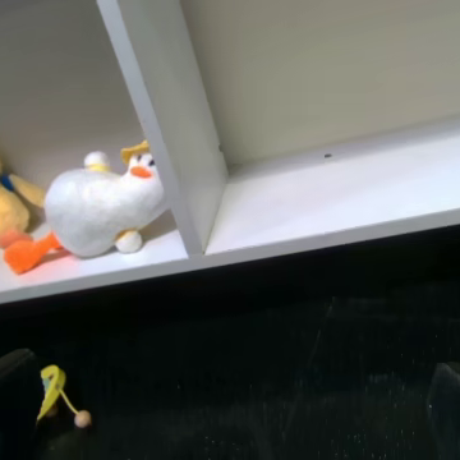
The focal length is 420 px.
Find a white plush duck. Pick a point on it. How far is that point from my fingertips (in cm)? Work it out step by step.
Where the fingertips would meet: pixel (241, 362), depth ~ 9.9 cm
White plush duck: pixel (102, 205), depth ~ 34.0 cm
Forward = object depth - fingertip depth = 34.0 - 9.9 = 24.1 cm
Right of the fingertips ~ -11.2 cm
Down from the fingertips ~ -5.4 cm
Distance = sqrt(forward**2 + right**2 + down**2) = sqrt(24.1**2 + (-11.2)**2 + (-5.4)**2) = 27.1 cm
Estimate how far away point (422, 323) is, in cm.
32.4
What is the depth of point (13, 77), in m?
0.429
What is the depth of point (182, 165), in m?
0.311
